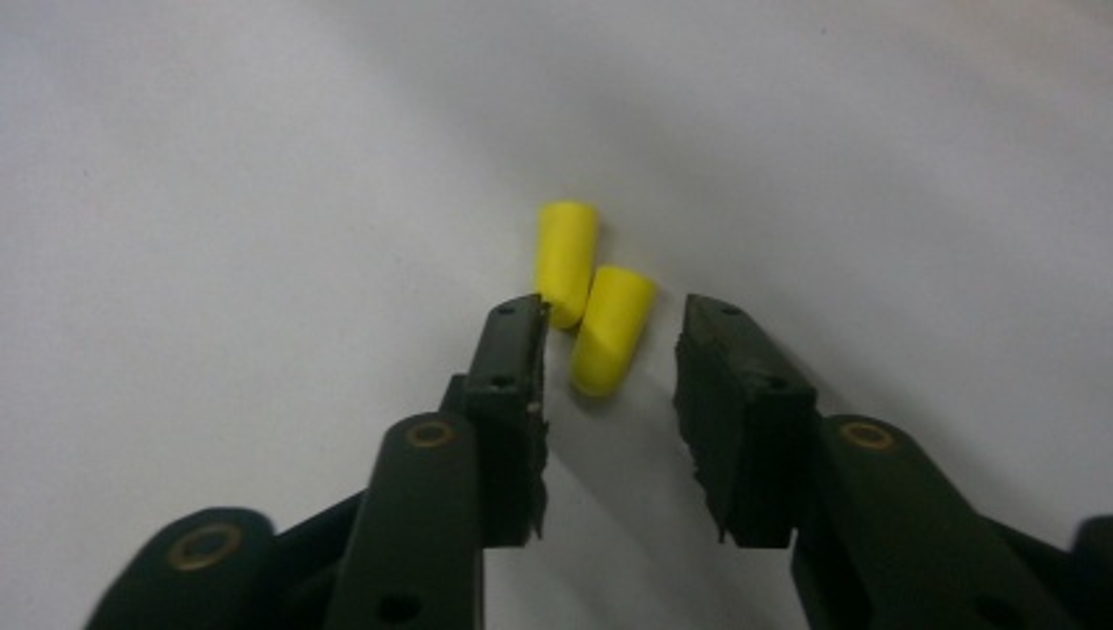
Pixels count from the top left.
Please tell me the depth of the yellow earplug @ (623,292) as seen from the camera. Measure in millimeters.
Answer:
approx. 107 millimeters
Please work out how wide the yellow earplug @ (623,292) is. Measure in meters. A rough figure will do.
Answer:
approx. 0.01 meters
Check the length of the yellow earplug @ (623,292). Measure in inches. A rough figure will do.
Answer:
approx. 1 inch
